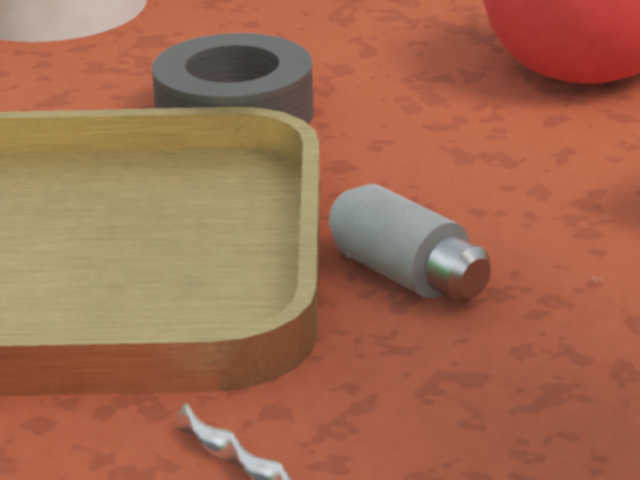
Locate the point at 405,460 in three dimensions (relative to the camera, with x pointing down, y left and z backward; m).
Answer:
(0.055, -0.021, -0.510)

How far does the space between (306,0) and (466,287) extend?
0.25m

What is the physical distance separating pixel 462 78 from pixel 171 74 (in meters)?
0.11

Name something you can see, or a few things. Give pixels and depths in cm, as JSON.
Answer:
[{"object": "plug", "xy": [409, 244], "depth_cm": 57.1}]

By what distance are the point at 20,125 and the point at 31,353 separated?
14.5 cm

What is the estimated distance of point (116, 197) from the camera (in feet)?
2.09

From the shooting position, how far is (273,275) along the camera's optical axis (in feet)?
1.93

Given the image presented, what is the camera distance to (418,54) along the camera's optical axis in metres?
0.74

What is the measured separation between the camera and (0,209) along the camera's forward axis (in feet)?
2.07

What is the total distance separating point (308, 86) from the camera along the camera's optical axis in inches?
26.83

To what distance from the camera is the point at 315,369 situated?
549 mm

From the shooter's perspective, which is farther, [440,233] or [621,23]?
[621,23]

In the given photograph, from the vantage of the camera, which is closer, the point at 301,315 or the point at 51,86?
the point at 301,315

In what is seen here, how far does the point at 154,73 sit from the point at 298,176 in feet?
0.23

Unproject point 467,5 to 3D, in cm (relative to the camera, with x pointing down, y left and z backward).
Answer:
(-9.0, -5.6, -77.8)

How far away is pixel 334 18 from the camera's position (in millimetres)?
771

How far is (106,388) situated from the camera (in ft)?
1.77

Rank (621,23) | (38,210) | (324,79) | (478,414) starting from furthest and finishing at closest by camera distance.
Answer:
(324,79)
(621,23)
(38,210)
(478,414)
